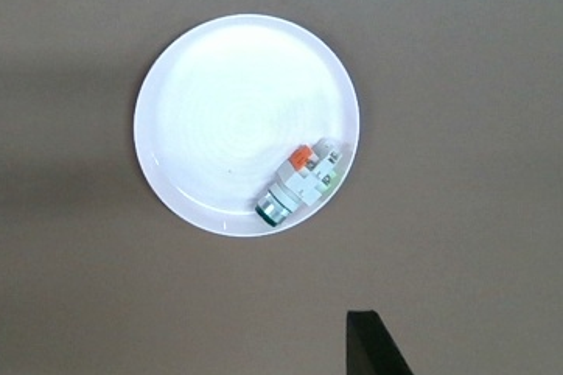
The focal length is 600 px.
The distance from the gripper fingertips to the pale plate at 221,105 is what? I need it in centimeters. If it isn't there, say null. 34.2 cm
